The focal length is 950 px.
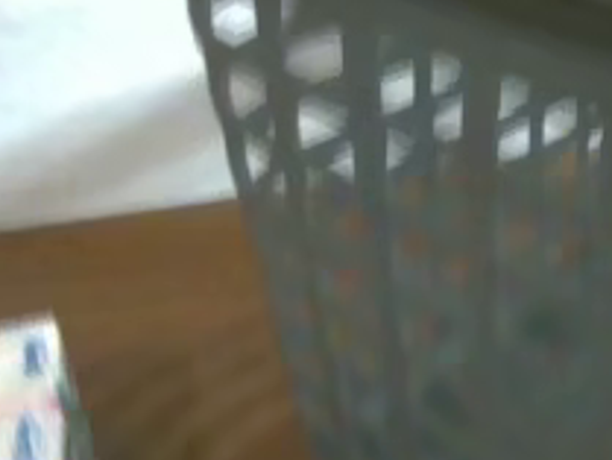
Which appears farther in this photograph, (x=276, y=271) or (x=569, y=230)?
(x=276, y=271)

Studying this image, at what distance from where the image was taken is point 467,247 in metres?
0.210

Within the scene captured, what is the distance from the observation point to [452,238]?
213 millimetres

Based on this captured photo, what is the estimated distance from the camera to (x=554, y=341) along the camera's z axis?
0.202 meters

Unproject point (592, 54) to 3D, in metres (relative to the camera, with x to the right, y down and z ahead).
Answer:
(0.045, -0.028, 0.148)

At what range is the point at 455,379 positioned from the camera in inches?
9.53

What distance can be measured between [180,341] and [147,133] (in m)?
0.169

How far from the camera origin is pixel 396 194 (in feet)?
0.725

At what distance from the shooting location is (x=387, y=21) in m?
0.188

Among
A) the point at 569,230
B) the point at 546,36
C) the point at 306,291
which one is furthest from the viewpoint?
the point at 306,291

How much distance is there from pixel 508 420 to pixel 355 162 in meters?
0.074

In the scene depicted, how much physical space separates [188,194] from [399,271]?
0.450 meters

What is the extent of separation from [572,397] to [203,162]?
48.1cm

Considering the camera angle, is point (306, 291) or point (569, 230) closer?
point (569, 230)

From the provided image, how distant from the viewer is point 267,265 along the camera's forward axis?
11.55 inches

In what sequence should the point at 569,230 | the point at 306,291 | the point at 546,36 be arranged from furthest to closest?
the point at 306,291 → the point at 569,230 → the point at 546,36

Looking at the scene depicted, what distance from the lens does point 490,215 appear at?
19.7 cm

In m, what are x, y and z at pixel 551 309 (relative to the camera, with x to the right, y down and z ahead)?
(0.052, 0.017, 0.196)

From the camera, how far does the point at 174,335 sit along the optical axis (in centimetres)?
54.0

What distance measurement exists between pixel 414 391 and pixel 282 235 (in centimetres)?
5.8

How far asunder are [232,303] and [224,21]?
33.6cm

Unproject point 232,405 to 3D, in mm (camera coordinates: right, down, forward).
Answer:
(-35, 88, 482)
